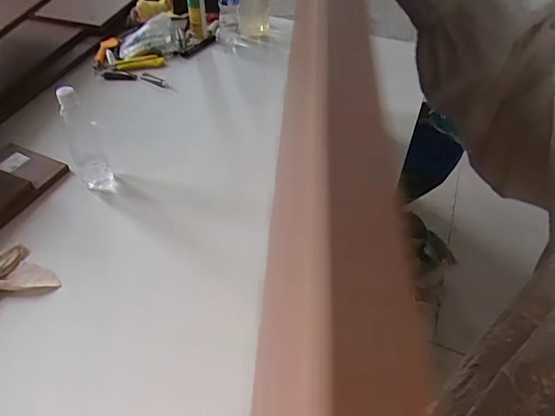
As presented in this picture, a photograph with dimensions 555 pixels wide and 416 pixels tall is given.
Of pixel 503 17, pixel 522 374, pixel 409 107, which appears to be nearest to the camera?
pixel 522 374

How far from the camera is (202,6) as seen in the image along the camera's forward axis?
1.26 m

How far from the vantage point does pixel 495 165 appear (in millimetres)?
413

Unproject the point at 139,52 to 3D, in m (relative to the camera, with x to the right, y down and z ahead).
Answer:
(-0.410, -0.464, 1.316)

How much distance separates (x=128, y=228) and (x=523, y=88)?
72.9cm

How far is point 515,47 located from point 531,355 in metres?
0.24

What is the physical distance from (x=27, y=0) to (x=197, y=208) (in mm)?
918

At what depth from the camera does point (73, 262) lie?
31.65 inches

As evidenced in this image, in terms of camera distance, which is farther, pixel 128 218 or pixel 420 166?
pixel 420 166

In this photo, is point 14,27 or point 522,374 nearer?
point 522,374

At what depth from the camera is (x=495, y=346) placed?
274mm

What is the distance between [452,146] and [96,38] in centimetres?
112.6

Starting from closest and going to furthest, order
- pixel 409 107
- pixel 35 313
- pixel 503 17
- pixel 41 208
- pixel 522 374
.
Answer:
pixel 522 374, pixel 503 17, pixel 35 313, pixel 41 208, pixel 409 107

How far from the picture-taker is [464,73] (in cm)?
37.6

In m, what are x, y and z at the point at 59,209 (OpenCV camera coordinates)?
(-0.424, 0.004, 0.859)

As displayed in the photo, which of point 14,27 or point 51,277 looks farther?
point 14,27

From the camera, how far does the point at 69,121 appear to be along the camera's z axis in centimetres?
84.4

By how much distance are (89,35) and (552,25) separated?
4.512ft

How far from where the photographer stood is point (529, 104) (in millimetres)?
376

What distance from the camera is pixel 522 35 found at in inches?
13.58

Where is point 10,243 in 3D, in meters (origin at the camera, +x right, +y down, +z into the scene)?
(-0.494, 0.065, 0.819)

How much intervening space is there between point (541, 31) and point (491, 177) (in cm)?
13.2

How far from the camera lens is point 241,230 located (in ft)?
3.27
